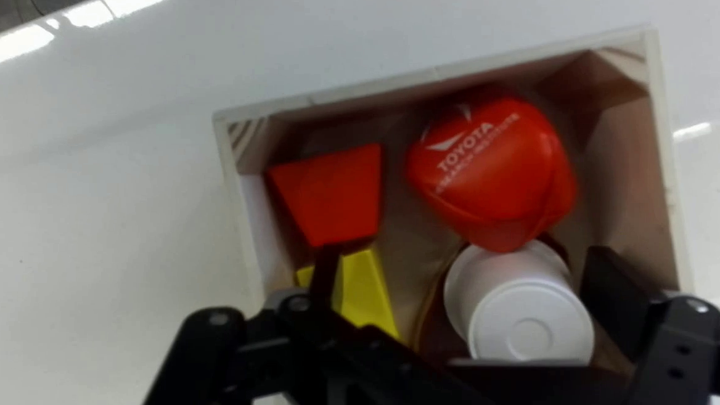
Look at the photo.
red block position in the image ... (x=336, y=196)
pixel of the yellow block ... (x=367, y=293)
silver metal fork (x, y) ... Not found.
